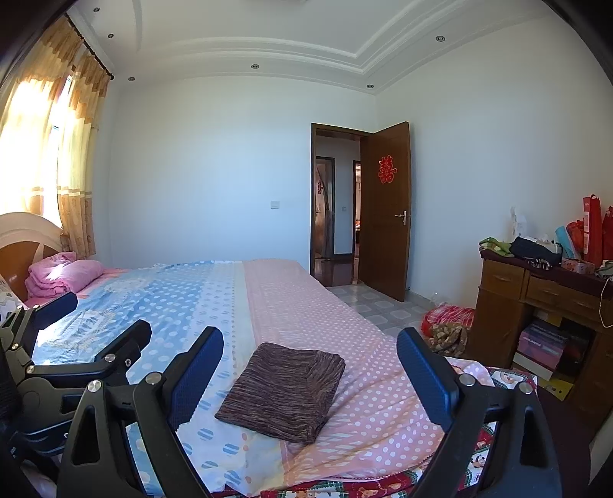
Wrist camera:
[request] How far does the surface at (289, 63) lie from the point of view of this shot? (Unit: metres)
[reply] 1.95 meters
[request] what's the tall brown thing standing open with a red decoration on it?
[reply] a wooden door
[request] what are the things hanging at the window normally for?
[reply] They're curtains, used to block light and give privacy.
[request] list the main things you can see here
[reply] A bed with patterned covers, a folded dark brown cloth item, pink bedding, curtains, a door, a desk with bags and clutter on it, and black gripper parts.
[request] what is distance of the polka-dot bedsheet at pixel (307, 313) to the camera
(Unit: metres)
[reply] 0.86 meters
